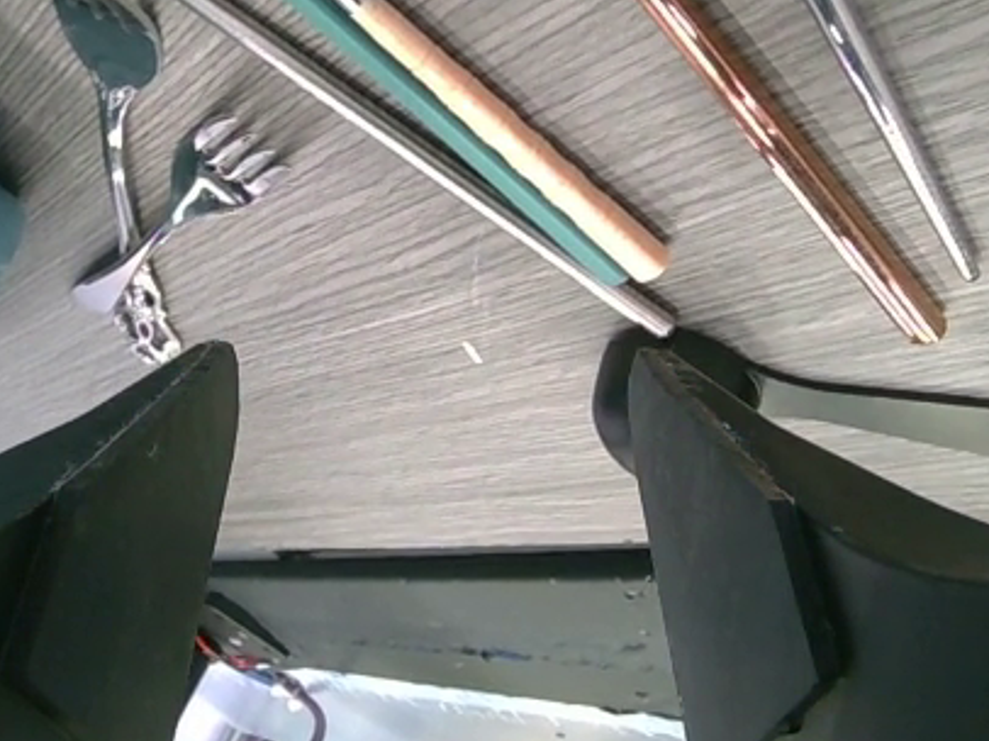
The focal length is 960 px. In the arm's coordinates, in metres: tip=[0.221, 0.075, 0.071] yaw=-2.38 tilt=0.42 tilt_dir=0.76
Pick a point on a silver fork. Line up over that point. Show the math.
Silver fork: pixel (218, 179)
Going straight down, the gripper lands at: (551, 138)
Gap right in the image ≈ -0.084 m
Gap up in the image ≈ -0.046 m
Image right, in the arm's axes = (cos(yaw), sin(yaw)) = (cos(-2.38), sin(-2.38)) = (-0.724, -0.690)
Image up, in the arm's axes = (-sin(yaw), cos(yaw)) = (0.690, -0.724)
Move = gap right × image right + gap up × image up = -0.084 × (-0.724, -0.690) + (-0.046) × (0.690, -0.724) = (0.029, 0.091) m
Target = tip + move = (0.221, 0.075) + (0.029, 0.091) = (0.250, 0.166) m
Length of the move = √(0.029² + 0.091²) = 0.096 m
Lined up already (within 0.02 m)? 0.096 ≥ 0.02, so no
